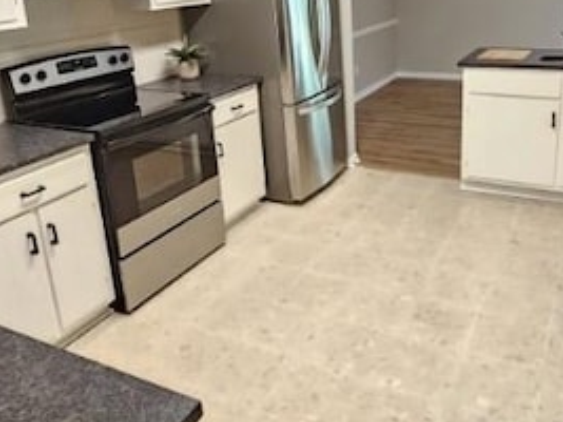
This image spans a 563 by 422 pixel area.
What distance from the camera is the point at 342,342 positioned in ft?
8.38

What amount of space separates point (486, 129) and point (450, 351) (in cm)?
176

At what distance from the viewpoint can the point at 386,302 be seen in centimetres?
278

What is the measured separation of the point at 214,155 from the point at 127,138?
0.67 m

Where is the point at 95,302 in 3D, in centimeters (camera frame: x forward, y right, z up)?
(276, -82, -38)

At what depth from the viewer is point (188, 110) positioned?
115 inches

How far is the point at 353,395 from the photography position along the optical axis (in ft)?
7.48

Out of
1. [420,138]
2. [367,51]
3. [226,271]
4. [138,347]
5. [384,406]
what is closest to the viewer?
[384,406]

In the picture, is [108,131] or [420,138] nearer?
[108,131]

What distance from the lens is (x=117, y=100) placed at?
3074mm

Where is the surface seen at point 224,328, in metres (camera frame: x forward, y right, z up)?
(2.73, -0.24, -0.50)

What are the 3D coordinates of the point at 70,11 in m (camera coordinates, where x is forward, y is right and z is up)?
(2.97, -1.12, 1.09)

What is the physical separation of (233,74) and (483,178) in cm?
184

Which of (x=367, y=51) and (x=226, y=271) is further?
(x=367, y=51)

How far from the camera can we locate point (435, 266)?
3.03 metres

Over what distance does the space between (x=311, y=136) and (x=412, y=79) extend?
3898mm

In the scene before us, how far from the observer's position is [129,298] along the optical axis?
286 centimetres

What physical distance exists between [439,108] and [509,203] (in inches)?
94.7

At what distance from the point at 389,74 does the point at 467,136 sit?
3594mm

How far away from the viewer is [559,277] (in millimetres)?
2819

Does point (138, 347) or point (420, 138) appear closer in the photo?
point (138, 347)

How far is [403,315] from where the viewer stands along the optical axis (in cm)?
268

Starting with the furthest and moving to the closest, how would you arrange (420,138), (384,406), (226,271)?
(420,138)
(226,271)
(384,406)
